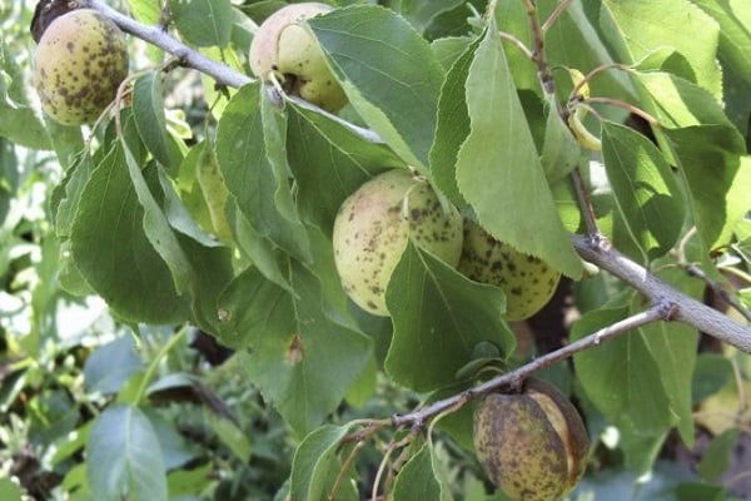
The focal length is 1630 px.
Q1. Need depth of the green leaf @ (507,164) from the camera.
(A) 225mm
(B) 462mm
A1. (B) 462mm

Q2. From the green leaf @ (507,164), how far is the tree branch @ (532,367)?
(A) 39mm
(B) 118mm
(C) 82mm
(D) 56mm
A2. (C) 82mm

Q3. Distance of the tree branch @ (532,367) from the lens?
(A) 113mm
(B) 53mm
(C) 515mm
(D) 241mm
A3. (C) 515mm

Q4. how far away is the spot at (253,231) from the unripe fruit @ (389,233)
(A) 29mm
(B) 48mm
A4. (B) 48mm

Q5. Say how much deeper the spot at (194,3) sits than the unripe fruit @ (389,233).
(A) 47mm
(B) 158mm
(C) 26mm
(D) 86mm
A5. (D) 86mm

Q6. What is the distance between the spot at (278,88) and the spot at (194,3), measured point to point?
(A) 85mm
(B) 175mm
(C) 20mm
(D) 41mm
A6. (A) 85mm

